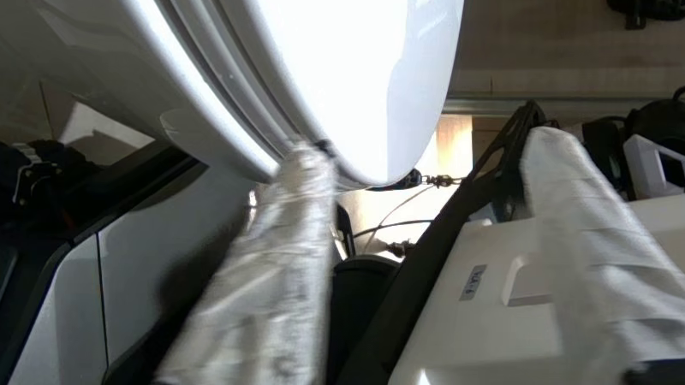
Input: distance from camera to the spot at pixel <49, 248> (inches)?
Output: Its depth is about 14.2 inches.
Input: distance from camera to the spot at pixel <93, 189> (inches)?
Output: Its depth is about 16.3 inches.
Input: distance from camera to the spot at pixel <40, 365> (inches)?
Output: Its depth is about 14.1 inches.
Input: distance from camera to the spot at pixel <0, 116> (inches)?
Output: Its depth is about 22.9 inches.
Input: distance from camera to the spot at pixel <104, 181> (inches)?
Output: Its depth is about 16.5 inches.
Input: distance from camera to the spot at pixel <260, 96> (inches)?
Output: Its depth is about 8.4 inches.
